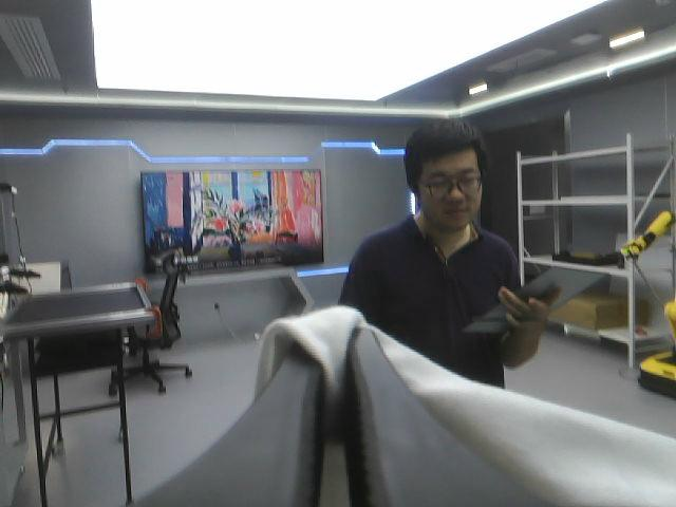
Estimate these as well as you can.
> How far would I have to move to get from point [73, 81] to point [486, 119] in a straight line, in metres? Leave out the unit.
4.121
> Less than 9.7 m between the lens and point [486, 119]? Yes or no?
Yes
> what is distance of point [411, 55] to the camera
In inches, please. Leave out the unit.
135.5
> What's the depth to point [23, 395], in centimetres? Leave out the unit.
264.2
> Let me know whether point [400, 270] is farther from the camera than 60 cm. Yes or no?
Yes
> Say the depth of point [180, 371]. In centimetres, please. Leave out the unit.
385.4
